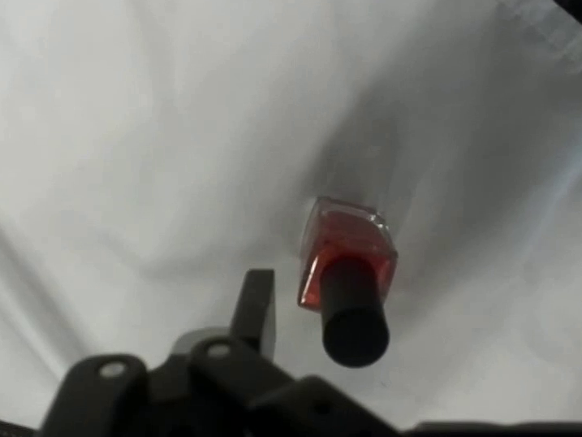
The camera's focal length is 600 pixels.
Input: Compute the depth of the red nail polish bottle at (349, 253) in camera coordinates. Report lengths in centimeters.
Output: 17.6 centimeters
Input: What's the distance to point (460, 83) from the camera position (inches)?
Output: 8.0 inches
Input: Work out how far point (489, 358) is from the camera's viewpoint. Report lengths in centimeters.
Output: 23.8 centimeters
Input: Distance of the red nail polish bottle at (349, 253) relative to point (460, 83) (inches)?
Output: 3.0 inches
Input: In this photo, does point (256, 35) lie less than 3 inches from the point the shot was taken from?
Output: no
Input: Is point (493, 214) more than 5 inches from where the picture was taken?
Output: yes
